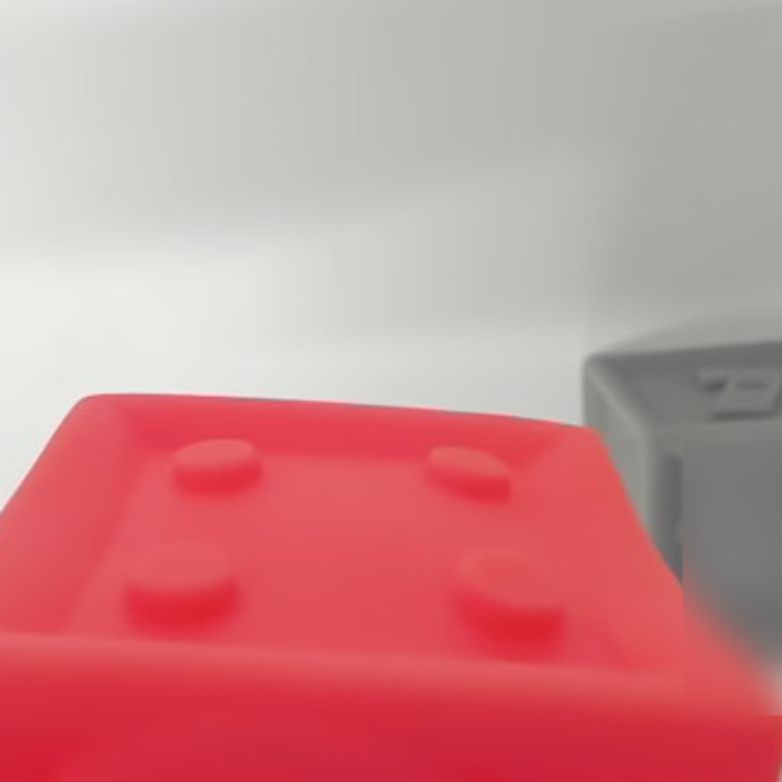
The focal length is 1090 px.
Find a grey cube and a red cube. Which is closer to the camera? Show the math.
Grey cube: pixel (776, 472), depth ≈ 21.2 cm
Red cube: pixel (268, 655), depth ≈ 6.6 cm
Comparison: 6.6 < 21.2
Closer to the camera: red cube
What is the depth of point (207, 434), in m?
0.10
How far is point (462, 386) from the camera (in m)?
0.26
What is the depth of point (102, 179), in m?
0.25
